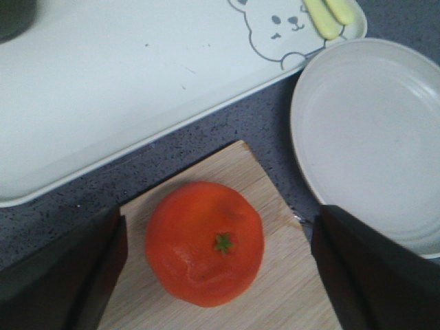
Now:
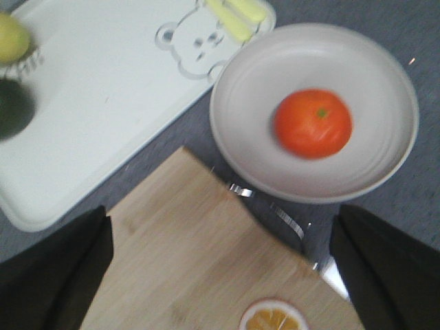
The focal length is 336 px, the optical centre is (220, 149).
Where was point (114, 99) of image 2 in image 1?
[154, 47]
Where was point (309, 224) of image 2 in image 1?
hidden
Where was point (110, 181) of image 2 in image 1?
[126, 157]
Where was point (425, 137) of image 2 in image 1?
out of view
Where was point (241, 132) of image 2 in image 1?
[311, 144]
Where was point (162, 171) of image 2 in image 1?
[211, 165]
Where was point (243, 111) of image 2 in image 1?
[316, 119]
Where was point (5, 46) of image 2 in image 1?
out of view
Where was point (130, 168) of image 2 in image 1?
[159, 146]
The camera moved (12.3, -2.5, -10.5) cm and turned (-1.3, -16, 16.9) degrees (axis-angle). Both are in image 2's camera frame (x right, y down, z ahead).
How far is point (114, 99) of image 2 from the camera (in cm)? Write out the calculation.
Match in image 1: (154, 47)
Lens distortion: small
With the camera's turn undone = (154, 47) rotated by (1.3, 16, -16.9) degrees = (220, 51)
Shift in x = 220 - 114 = 106 px
Pixels from centre = 220 - 220 = 0 px
Depth = (focal length × move right - pixels from centre × move ahead) / shift = (336 × 12.3 - 0 × (-10.5)) / 106 = (4132.8 - 0) / 106 = 4132.8 / 106 = 39.0 cm
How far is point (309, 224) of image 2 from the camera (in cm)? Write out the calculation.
Match in image 1: hidden, so can't triangulate
Depth by eye ≈ 32.5 cm
